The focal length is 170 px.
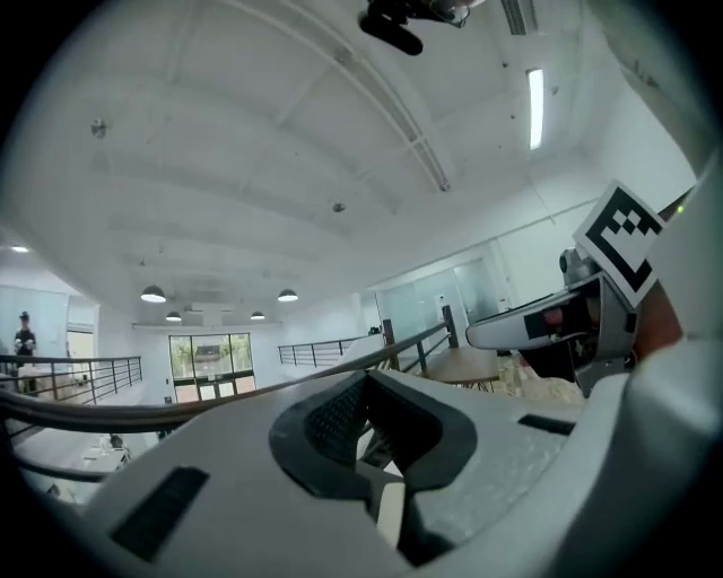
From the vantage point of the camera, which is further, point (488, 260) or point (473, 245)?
point (488, 260)

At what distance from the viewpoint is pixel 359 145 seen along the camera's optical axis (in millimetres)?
2149

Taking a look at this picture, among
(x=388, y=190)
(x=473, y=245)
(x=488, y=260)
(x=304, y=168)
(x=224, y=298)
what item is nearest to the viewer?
(x=304, y=168)

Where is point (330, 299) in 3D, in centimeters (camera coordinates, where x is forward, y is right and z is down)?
(532.8, -102.4, 37.6)

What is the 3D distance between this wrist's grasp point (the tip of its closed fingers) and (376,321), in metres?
6.022

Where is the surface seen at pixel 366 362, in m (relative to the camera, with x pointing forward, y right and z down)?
(1.015, 0.023, 0.470)

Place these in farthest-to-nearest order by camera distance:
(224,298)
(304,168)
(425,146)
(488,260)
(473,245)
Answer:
(224,298), (488,260), (473,245), (304,168), (425,146)

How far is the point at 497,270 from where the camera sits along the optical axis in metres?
3.910

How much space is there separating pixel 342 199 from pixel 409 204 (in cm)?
151.5

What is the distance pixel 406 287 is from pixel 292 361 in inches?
213.84

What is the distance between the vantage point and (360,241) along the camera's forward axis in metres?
4.420

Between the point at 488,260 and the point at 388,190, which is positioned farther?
the point at 488,260

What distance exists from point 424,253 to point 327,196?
7.525 feet

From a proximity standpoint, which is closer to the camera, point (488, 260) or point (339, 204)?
point (339, 204)

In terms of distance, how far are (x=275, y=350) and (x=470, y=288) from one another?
7893 mm

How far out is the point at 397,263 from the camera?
149.66 inches

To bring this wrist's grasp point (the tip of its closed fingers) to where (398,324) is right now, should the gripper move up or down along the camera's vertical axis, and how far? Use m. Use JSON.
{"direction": "down", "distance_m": 1.230}

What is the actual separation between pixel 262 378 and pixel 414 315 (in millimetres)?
6736

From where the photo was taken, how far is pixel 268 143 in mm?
1799

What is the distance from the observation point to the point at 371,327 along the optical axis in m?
5.887

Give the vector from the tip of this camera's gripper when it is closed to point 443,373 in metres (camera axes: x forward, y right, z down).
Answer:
(1.112, 0.641, 0.636)

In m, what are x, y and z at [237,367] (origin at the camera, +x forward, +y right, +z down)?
(5.969, -5.344, 3.415)

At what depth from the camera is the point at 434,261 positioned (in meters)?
3.342

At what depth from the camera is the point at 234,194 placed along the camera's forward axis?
2447mm

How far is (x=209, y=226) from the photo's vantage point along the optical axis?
286.6 cm

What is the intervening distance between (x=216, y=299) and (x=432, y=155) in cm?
764.3

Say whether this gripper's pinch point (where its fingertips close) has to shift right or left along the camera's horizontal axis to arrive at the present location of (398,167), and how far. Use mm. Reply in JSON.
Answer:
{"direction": "right", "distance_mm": 630}
